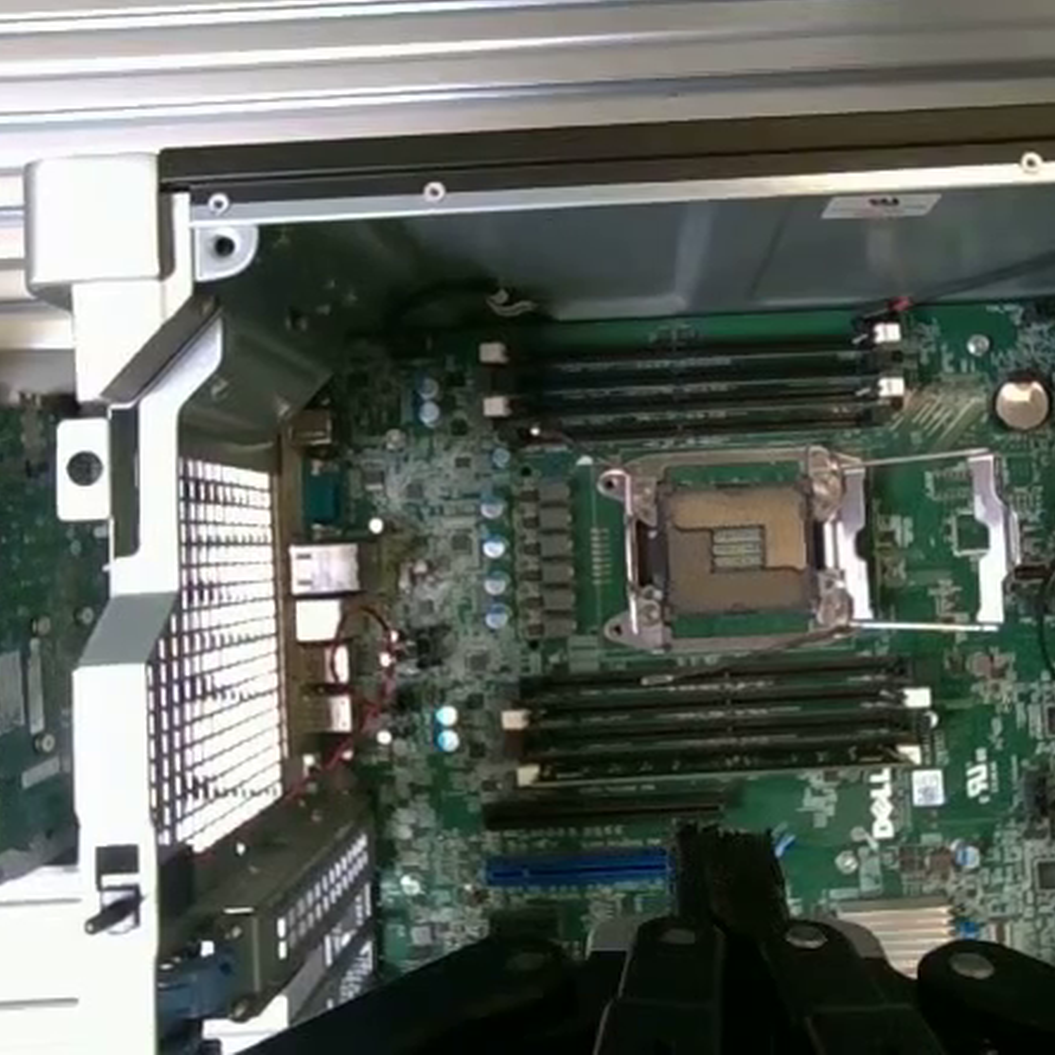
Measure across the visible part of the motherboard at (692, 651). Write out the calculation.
Real size ~ 27.1 cm
Endpoints: (312, 659), (1035, 645)
Apparent size = sqrt((1035 - 312)**2 + (659 - 645)**2) = 723 px
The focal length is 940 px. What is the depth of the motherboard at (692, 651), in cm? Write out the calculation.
Depth = focal length * real size / apparent size = 940 * 27.1 / 723 = 35.2 cm
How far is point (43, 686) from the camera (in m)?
0.319
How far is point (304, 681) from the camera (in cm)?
33.8
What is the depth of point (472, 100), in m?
0.391
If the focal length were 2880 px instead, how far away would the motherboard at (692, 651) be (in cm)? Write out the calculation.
Depth = focal length * real size / apparent size = 2880 * 27.1 / 723 = 108.0 cm
